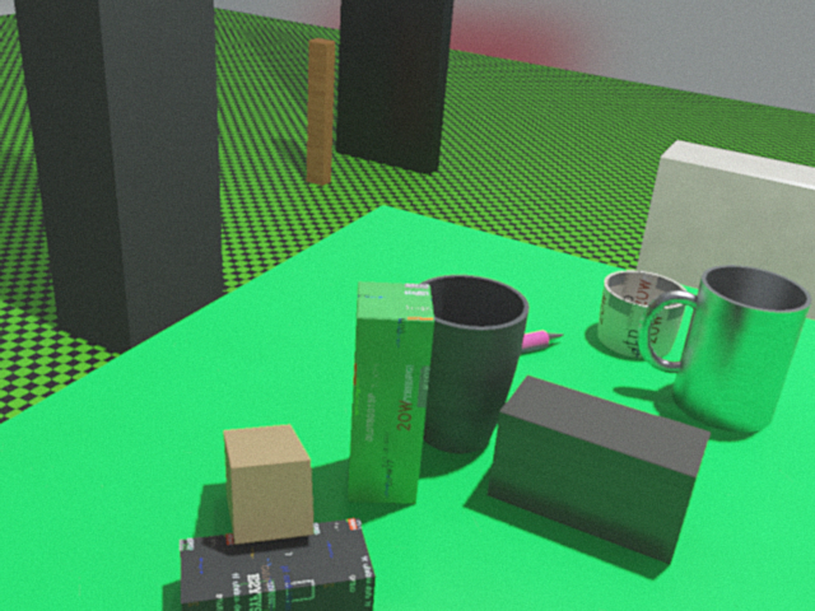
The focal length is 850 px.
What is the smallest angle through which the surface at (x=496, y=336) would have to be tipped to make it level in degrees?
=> 89
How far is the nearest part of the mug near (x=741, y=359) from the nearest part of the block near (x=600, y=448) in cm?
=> 11.3
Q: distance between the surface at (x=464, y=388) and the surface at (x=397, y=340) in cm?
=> 8.8
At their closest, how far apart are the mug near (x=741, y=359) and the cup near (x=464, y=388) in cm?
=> 12.2
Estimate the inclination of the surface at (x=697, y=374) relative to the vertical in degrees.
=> 0
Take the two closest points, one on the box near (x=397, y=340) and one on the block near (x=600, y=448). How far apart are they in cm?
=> 4.7
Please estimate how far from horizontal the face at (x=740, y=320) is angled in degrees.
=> 90
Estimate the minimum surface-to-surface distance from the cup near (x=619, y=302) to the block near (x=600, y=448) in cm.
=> 18.0
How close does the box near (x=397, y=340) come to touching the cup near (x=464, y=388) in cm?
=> 0.8
